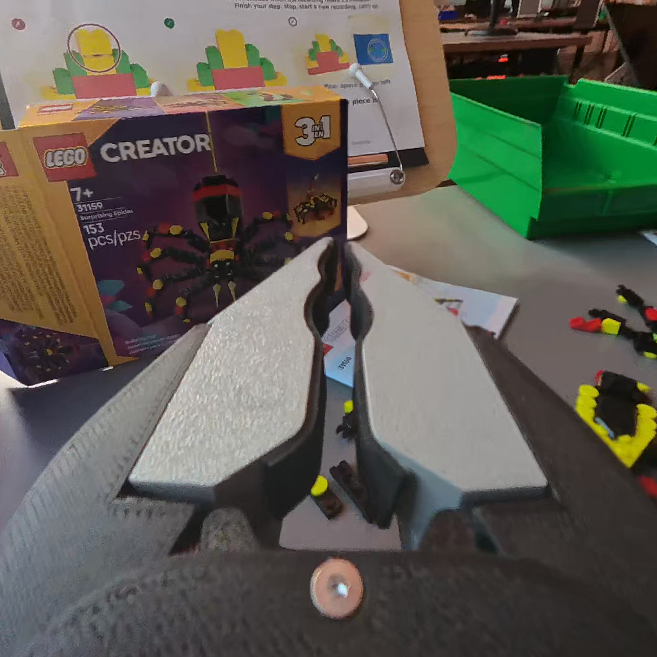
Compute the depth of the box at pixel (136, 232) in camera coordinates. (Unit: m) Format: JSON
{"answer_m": 0.226}
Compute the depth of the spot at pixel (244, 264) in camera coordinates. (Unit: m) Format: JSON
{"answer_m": 0.261}
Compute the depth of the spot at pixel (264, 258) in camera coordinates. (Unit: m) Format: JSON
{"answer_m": 0.264}
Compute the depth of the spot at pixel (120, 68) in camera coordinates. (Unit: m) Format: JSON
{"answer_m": 0.271}
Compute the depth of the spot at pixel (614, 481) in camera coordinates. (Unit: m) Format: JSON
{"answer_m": 0.067}
